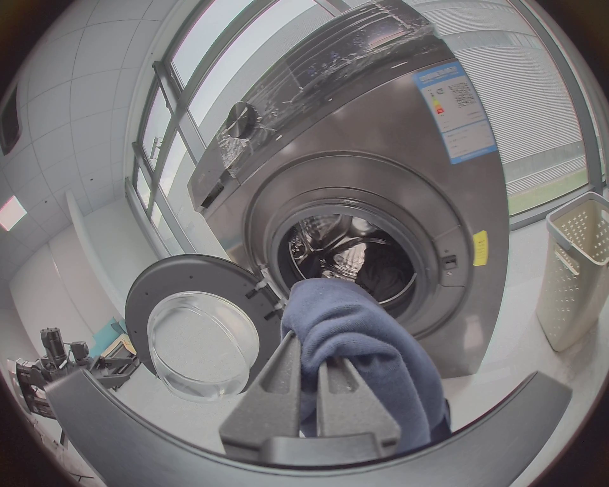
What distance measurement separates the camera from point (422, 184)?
16.9 cm

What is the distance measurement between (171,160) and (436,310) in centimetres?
264.5

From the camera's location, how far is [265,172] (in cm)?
25.6

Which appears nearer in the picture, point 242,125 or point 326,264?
point 242,125

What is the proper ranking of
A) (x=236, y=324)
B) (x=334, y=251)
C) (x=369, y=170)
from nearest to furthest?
(x=369, y=170) < (x=236, y=324) < (x=334, y=251)

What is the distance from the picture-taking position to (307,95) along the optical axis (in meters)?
0.16

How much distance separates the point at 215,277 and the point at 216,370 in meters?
0.28

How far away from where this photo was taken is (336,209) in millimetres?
239

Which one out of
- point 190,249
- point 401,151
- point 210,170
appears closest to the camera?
point 401,151

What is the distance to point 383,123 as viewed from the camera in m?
0.15

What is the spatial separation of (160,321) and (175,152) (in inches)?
82.40

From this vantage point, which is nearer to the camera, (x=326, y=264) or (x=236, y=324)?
(x=236, y=324)

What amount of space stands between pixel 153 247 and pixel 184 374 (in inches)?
158.74

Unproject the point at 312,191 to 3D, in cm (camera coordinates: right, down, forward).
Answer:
(1.3, -8.0, 25.0)

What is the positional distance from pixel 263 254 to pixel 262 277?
0.08 m

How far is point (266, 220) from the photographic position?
0.32 m

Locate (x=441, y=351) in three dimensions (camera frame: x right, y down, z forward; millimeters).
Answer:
(319, 253, 271)

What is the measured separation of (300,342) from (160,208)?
327.5cm

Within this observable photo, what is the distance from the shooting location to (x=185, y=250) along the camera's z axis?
2418mm

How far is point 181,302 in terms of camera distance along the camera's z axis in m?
0.32

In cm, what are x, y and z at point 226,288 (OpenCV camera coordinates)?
(-18.4, 10.7, 36.2)

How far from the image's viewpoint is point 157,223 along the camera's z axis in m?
2.65

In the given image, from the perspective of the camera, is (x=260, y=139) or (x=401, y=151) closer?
(x=401, y=151)
